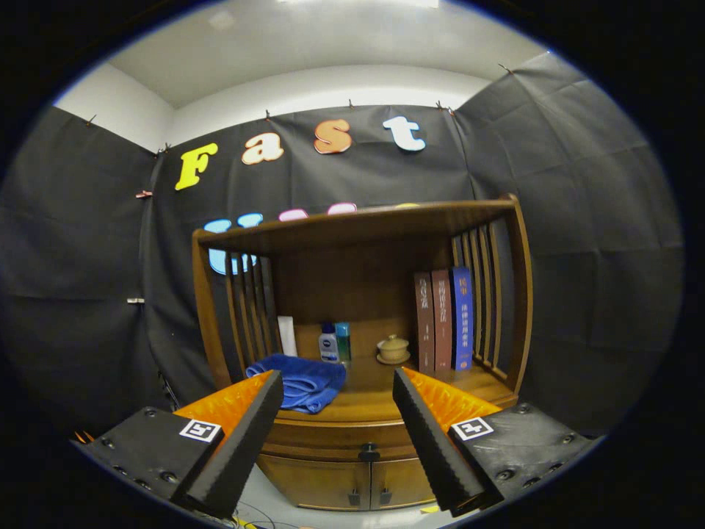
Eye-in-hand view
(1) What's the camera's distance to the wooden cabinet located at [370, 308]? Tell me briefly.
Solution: Depth: 26.3 inches.
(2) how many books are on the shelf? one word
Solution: Three
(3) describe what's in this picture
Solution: A fisheye view past two gripper jaws shows a wooden cabinet holding a blue towel, a few toiletries, a lidded cup and some books, with black cloth and colourful letters on the wall behind.
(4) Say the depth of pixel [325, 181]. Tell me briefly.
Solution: That's 40.8 inches.
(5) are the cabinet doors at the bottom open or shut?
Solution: The cabinet doors at the bottom are shut.
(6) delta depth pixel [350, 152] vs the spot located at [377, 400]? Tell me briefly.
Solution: Around 26.6 inches deeper.
